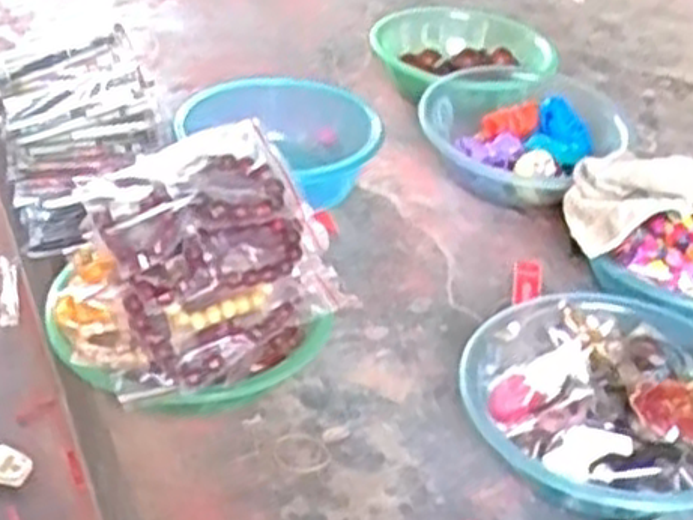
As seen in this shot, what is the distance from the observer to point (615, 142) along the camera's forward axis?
115.0cm

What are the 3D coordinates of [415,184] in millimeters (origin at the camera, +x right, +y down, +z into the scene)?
(78, -86, 1182)

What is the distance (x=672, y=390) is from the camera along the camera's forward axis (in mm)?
793

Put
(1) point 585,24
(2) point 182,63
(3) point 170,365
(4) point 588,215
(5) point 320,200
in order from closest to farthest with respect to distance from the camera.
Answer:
(3) point 170,365
(4) point 588,215
(5) point 320,200
(2) point 182,63
(1) point 585,24

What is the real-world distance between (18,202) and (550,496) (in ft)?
2.05

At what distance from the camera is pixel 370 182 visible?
116.8cm

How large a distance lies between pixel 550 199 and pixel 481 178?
0.268 ft

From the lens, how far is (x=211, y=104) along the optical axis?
115.3 centimetres

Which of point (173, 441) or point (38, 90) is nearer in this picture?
point (173, 441)

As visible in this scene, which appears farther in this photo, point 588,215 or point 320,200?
point 320,200

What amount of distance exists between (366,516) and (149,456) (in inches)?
7.31

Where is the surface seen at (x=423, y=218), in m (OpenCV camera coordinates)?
(0.082, -0.044, 1.115)

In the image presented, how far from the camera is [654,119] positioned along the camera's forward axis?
54.24 inches

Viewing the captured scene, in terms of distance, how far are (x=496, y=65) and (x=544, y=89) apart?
86 mm

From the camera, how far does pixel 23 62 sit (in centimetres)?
114.2

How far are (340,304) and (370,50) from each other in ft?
2.06

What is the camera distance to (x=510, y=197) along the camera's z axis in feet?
3.68

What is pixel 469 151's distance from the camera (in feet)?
3.71

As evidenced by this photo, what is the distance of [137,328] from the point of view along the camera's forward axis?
0.81 metres

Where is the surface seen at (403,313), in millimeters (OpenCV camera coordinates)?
(54, 50, 990)

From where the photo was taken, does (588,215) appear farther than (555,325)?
Yes

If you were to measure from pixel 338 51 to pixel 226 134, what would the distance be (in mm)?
598

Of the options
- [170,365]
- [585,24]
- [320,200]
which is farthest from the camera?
[585,24]
